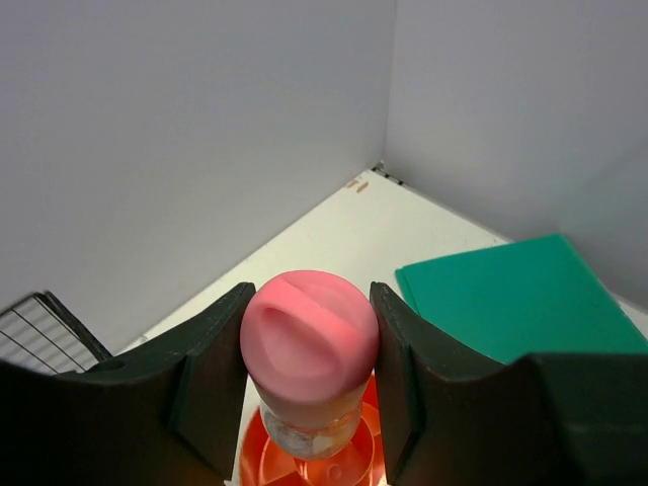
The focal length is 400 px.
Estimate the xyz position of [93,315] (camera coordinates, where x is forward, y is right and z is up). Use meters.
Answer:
(0.426, -0.253, -0.073)

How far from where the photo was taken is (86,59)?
12.27 inches

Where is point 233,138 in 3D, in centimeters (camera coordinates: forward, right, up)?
(45.2, -10.7, 12.6)

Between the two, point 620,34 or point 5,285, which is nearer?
point 5,285

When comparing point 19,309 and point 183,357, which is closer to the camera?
point 183,357

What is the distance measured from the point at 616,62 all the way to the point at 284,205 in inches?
16.50

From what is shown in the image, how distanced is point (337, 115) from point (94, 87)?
32.4cm

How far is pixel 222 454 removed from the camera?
103mm

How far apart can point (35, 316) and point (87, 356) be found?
9.2cm

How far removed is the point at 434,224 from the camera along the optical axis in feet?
1.953

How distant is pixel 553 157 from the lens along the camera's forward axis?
50.4 cm

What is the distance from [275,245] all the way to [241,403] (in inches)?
18.00

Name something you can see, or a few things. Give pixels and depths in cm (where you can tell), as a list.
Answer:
- pink-capped tube [309, 334]: 11.1 cm
- tray [273, 461]

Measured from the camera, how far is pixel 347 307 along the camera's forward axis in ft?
0.391

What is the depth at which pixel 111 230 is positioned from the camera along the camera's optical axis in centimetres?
39.6

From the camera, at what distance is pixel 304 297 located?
0.388ft

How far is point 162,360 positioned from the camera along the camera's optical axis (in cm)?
7.7

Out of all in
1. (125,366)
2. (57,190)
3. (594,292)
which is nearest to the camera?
(125,366)
